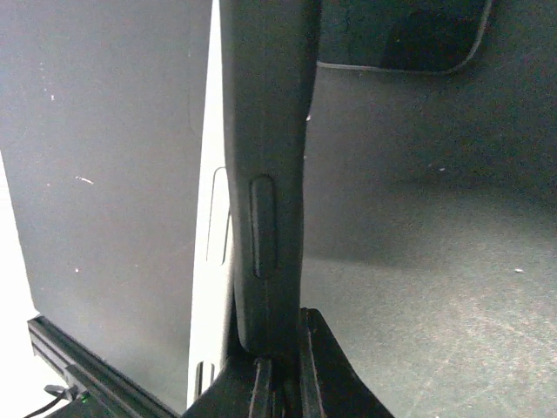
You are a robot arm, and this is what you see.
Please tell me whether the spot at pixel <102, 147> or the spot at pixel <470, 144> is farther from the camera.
spot at pixel <102, 147>
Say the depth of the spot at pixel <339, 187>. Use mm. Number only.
160
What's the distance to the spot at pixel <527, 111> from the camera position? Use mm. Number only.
110
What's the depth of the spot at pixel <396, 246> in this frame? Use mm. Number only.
147
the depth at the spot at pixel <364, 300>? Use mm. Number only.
163
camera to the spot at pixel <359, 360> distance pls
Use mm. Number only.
170
